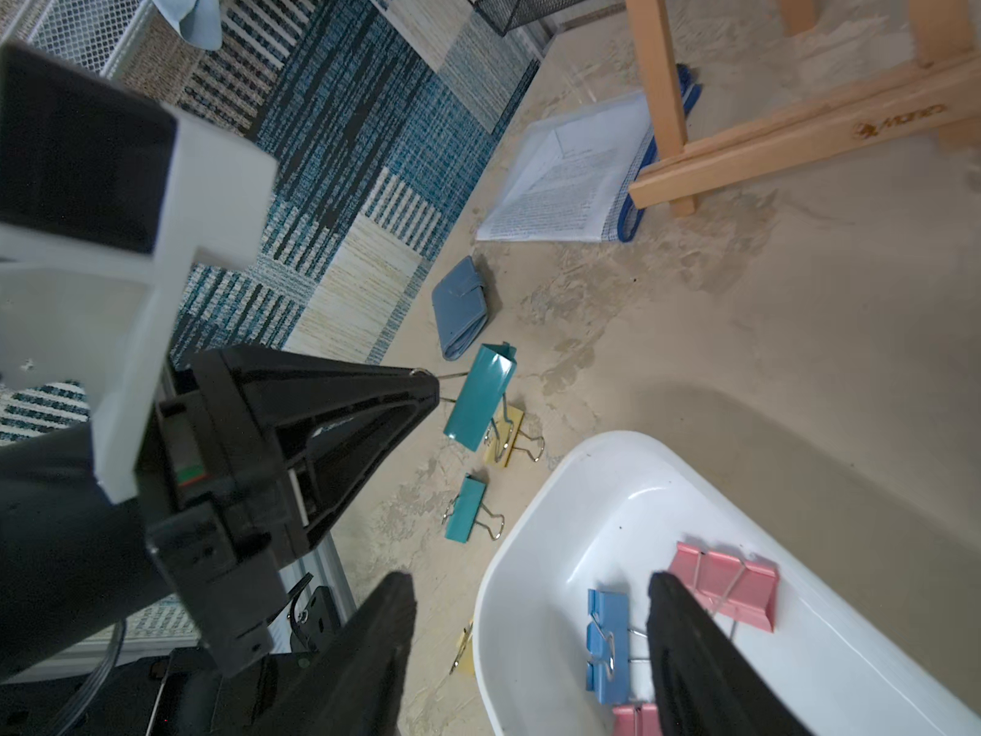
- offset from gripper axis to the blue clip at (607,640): 4 cm right, 15 cm down
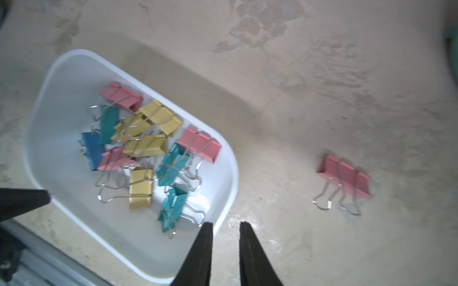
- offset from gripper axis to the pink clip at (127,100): 14 cm left, 4 cm up
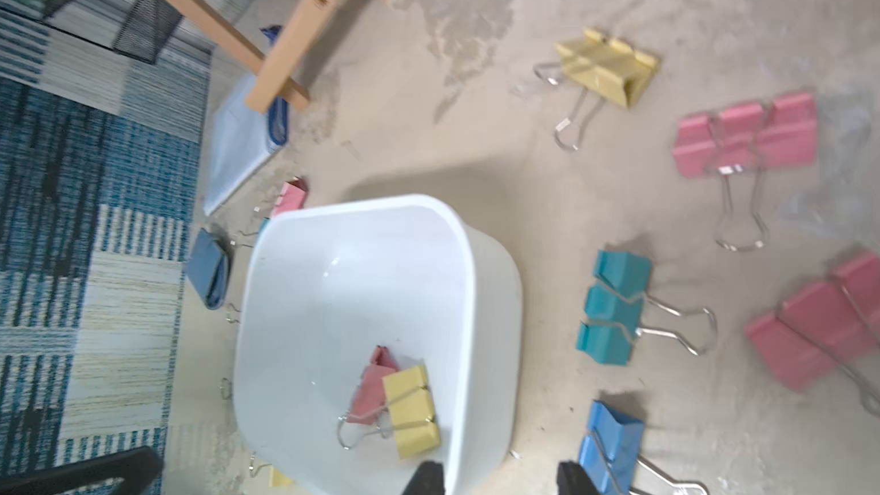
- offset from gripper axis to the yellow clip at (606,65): 5 cm right, 9 cm up
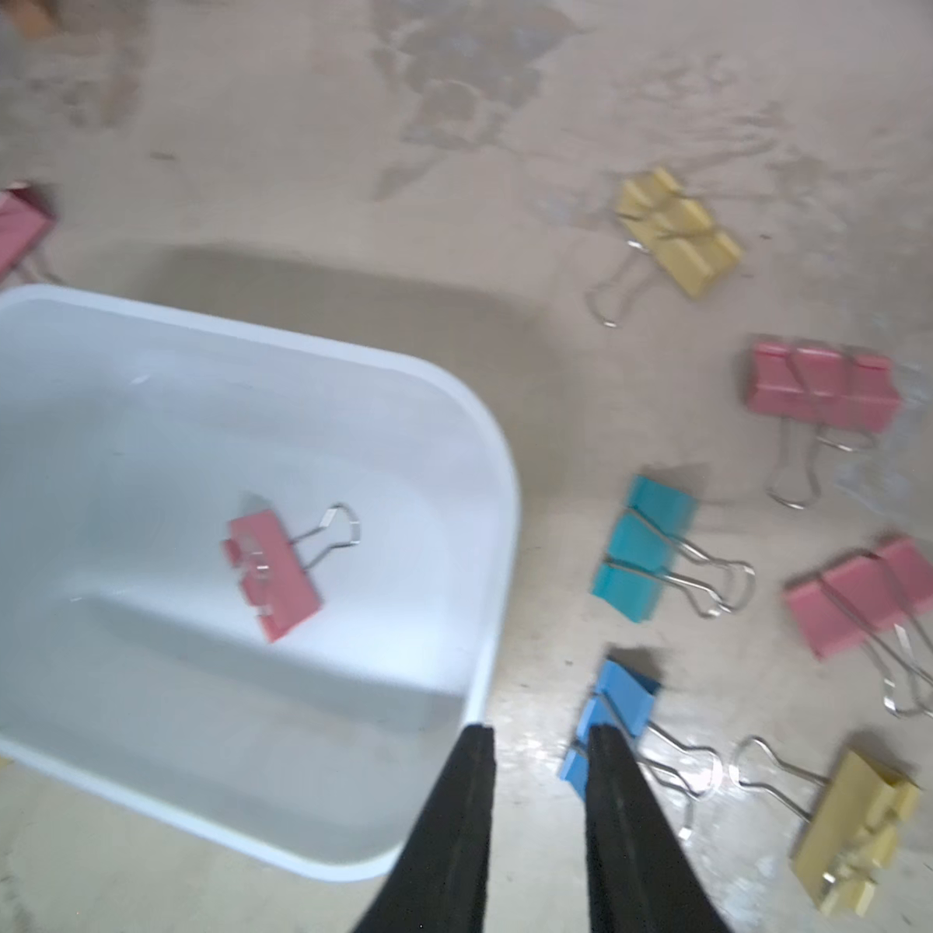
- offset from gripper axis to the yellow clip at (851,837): 12 cm right, 12 cm down
